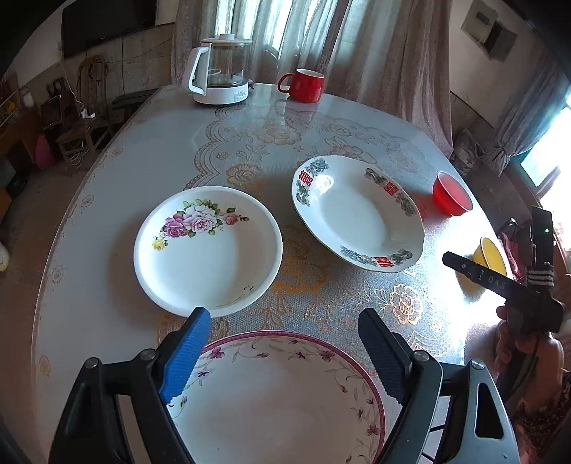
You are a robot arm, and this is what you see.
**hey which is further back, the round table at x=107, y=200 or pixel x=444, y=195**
pixel x=444, y=195

